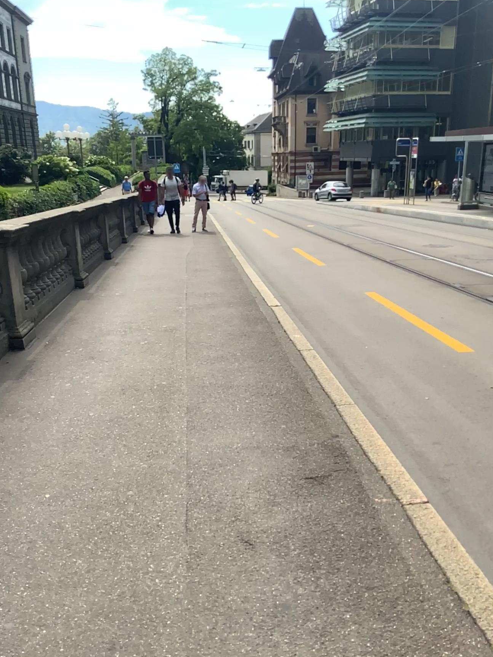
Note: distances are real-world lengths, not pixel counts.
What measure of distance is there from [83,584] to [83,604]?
11cm

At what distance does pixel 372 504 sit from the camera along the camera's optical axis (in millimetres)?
2809

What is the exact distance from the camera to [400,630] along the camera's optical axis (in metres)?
2.03

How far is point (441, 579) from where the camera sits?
7.57ft

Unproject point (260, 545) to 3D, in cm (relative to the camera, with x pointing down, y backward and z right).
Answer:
(89, -250, 6)

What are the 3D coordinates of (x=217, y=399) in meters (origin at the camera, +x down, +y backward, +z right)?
(0.48, -4.12, -0.19)

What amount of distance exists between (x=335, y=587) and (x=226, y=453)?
1.21 metres

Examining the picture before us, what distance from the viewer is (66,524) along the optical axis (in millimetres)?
2626

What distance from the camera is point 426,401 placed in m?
4.31

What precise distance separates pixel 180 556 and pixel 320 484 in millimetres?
868

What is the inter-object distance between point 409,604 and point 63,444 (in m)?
2.05

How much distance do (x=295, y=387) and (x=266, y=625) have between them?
241cm

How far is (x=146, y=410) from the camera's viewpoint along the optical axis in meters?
3.90

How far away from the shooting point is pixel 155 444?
3.41 m

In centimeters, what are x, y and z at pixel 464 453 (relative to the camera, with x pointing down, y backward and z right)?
(72, -350, 125)

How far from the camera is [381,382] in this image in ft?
15.4

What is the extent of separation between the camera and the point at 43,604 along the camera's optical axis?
2135 mm
